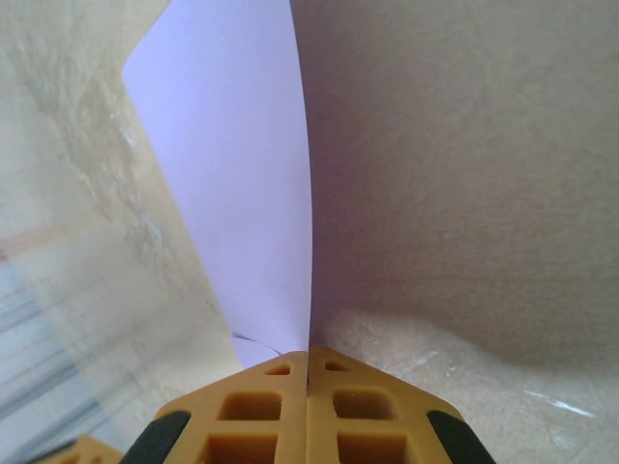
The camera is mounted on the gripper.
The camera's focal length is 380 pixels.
### Estimate how far from the lens the spot at pixel [402, 349] is.
about 0.101 m

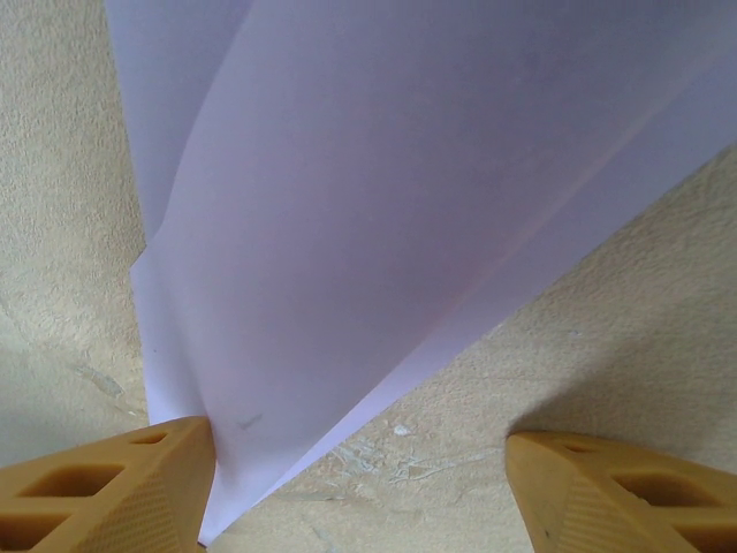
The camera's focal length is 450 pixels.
### Estimate how far from the lens the spot at pixel [62, 100] is.
about 0.071 m

